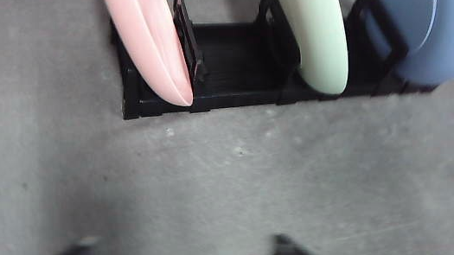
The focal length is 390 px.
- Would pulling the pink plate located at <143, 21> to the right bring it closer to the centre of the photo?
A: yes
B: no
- A
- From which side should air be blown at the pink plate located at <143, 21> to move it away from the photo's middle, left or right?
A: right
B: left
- A
